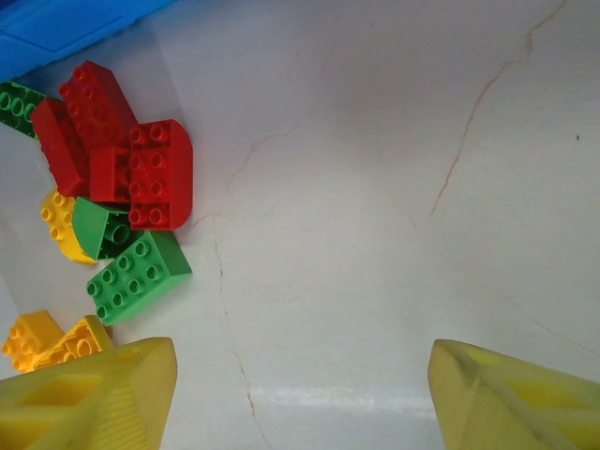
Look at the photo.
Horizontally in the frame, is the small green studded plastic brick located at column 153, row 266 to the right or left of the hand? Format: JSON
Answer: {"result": "left"}
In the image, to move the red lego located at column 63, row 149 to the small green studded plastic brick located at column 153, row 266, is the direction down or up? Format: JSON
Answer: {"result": "down"}
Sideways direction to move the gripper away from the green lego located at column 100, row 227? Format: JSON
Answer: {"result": "right"}
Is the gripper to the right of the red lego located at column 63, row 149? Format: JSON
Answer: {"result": true}
